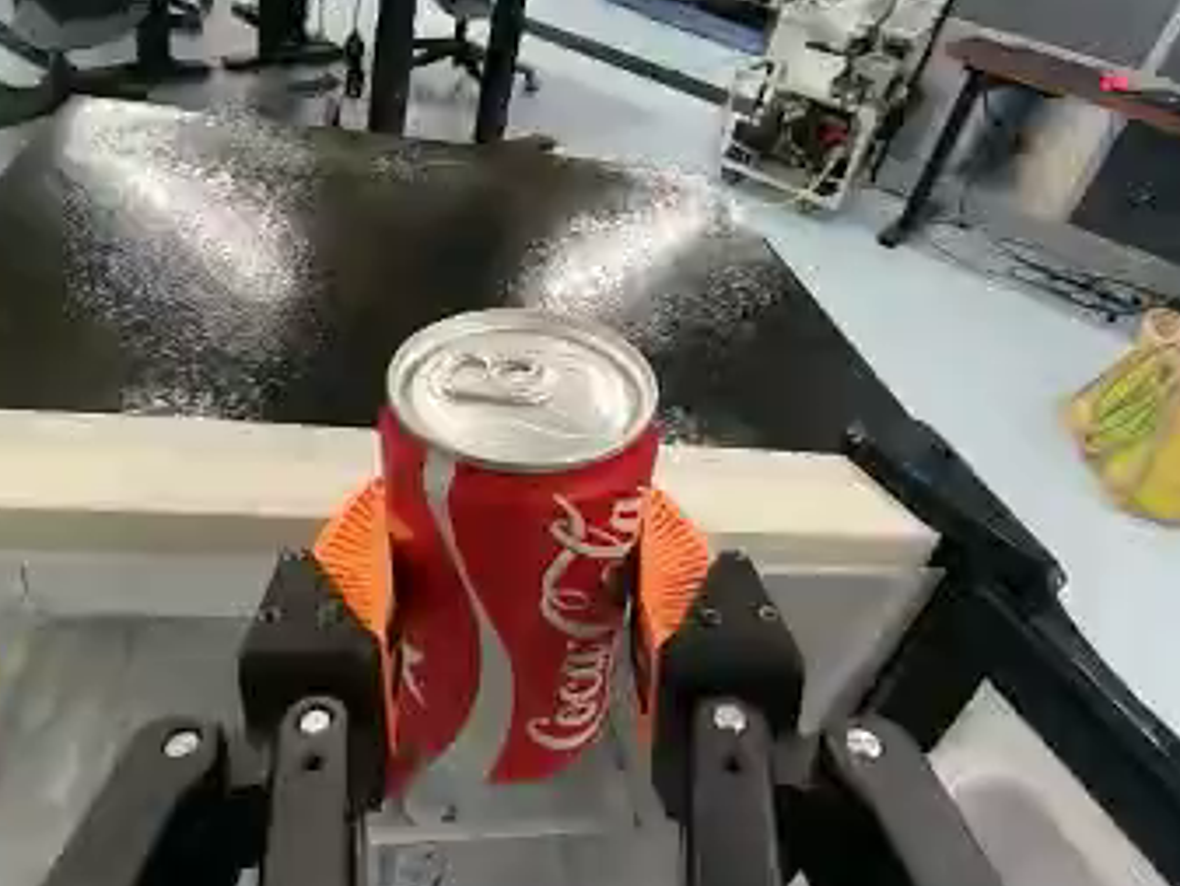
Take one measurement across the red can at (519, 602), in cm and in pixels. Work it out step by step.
Actual size ≈ 12.1 cm
Endpoints: (519, 313), (519, 779)
Size in the image = 779 − 313 = 466 px
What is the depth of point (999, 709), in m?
0.324
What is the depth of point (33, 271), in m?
0.395
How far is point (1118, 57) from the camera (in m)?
2.831
